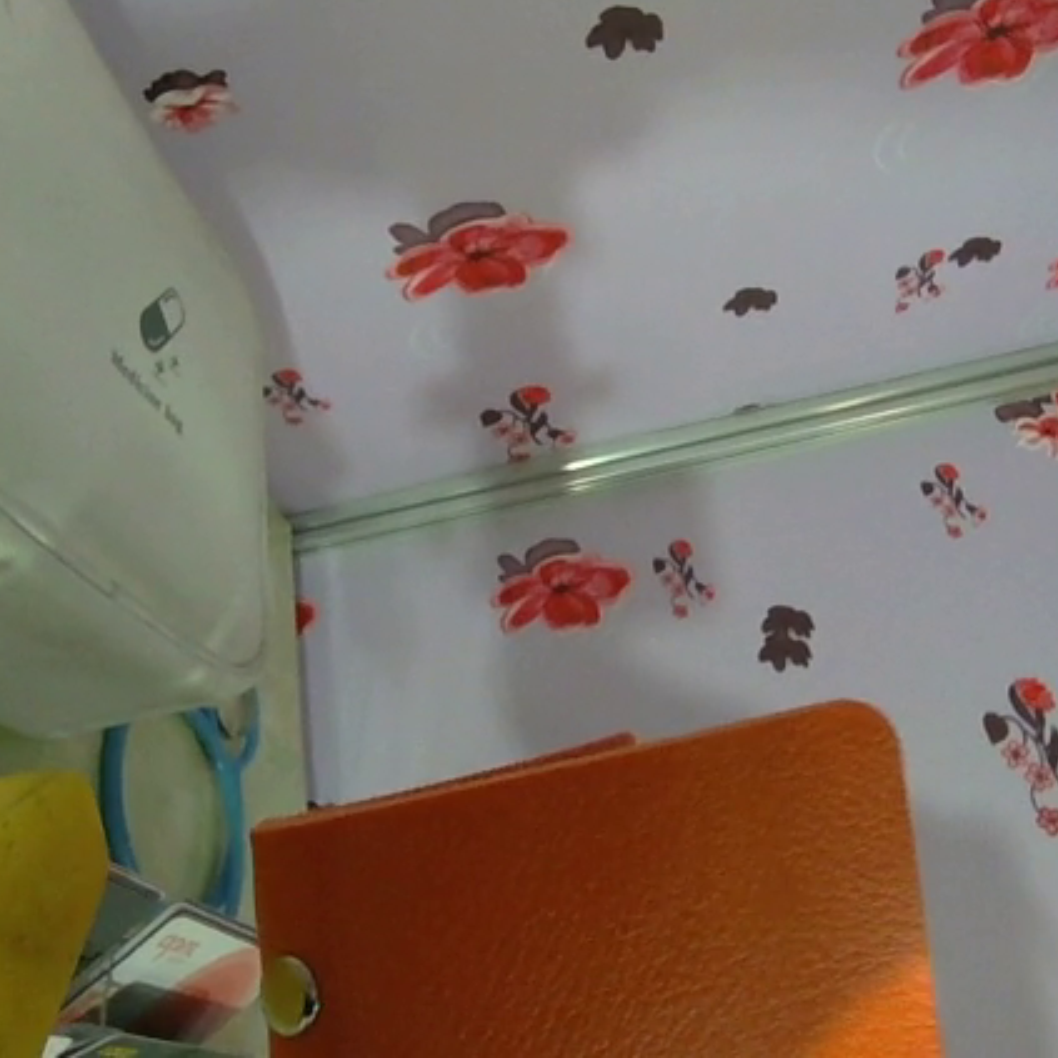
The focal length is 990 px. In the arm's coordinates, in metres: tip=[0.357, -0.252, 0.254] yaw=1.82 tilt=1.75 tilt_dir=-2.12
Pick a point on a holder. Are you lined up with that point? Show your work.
Holder: at (601, 884)
Going straight down, the gripper lands at: (578, 766)
Error right in the image ≈ 0.011 m
Error up in the image ≈ 0.000 m
Image right, in the arm's axes = (cos(yaw), sin(yaw)) = (cos(1.82), sin(1.82)) = (-0.247, 0.969)
Image up, in the arm's axes = (-sin(yaw), cos(yaw)) = (-0.969, -0.247)
Move = error right * image right + error up * image up = 0.011 * (-0.247, 0.969) + 0.000 * (-0.969, -0.247) = (-0.003, 0.011) m
Target = tip + move = (0.357, -0.252) + (-0.003, 0.011) = (0.354, -0.241) m
Distance to move = sqrt((-0.003)^2 + 0.011^2) = 0.011 m
Lined up (within 0.02 m)? 0.011 < 0.02, so yes
